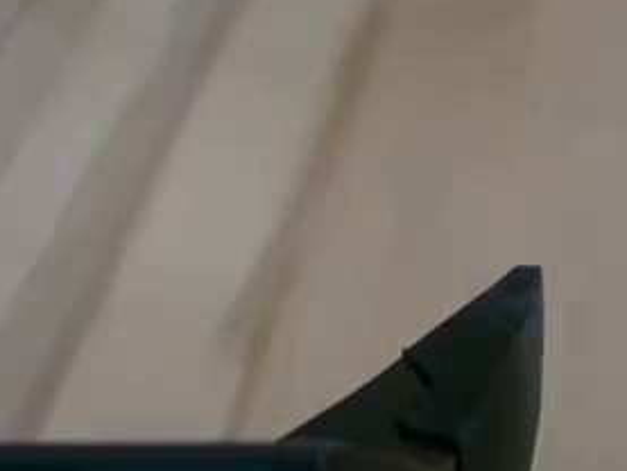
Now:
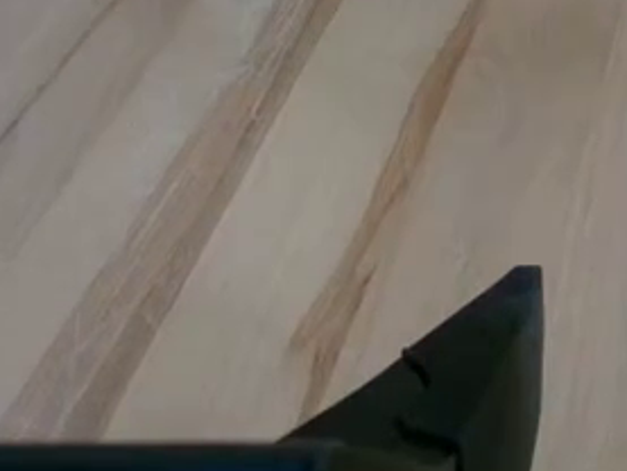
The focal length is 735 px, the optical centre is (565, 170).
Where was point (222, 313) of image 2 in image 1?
[151, 306]
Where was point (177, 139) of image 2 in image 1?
[97, 137]
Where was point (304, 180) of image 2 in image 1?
[226, 165]
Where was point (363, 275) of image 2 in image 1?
[289, 255]
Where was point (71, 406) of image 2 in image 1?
[5, 410]
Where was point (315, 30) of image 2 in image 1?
[231, 14]
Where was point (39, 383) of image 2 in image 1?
out of view
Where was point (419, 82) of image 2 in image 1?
[339, 56]
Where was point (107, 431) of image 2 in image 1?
[42, 431]
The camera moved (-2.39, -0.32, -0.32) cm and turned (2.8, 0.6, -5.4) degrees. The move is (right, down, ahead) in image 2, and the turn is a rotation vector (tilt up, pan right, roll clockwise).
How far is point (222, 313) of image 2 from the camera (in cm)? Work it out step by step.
Same point in image 1: (151, 306)
Lens distortion: small
With the camera's turn undone = (151, 306) rotated by (-2.8, -0.6, 5.4) degrees = (124, 304)
Parallax in x = 124 - 222 = -98 px
Pixels from centre = 124 - 565 = -441 px
Depth = (focal length · move right - pixels from centre · move ahead) / parallax = (735 · (-2.39) - (-441) · (-0.32)) / (-98) = (-1756.65 - 141.12) / (-98) = -1897.77 / (-98) = 19.4 cm
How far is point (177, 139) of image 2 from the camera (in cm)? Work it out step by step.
Same point in image 1: (97, 137)
Lens distortion: small
With the camera's turn undone = (97, 137) rotated by (-2.8, -0.6, 5.4) degrees = (91, 128)
Parallax in x = 91 - 177 = -86 px
Pixels from centre = 91 - 565 = -474 px
Depth = (focal length · move right - pixels from centre · move ahead) / parallax = (735 · (-2.39) - (-474) · (-0.32)) / (-86) = (-1756.65 - 151.68) / (-86) = -1908.33 / (-86) = 22.2 cm
